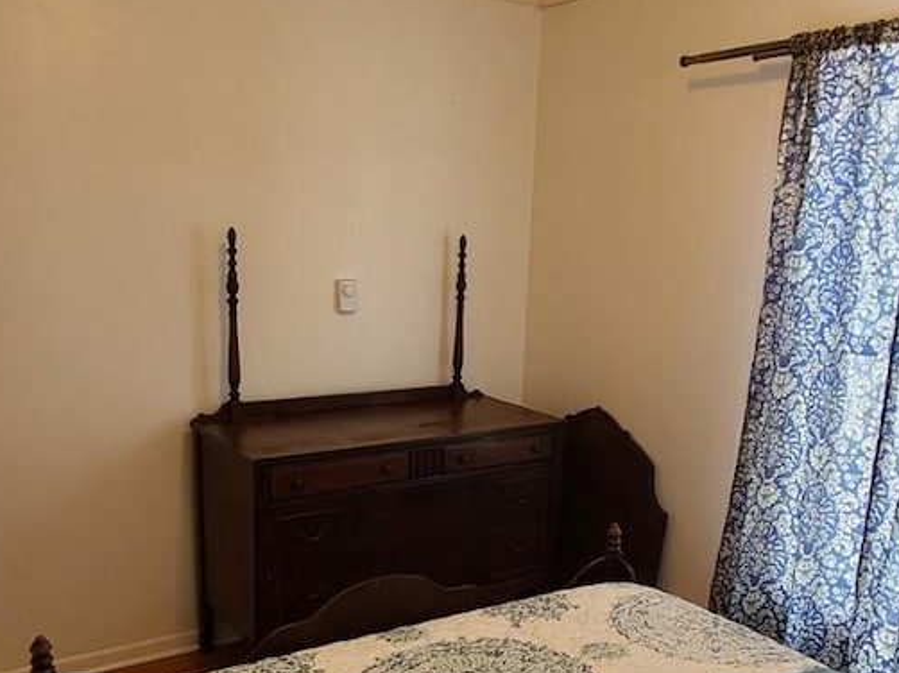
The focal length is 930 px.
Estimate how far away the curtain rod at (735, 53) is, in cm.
265.2
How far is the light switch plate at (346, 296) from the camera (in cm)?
317.0
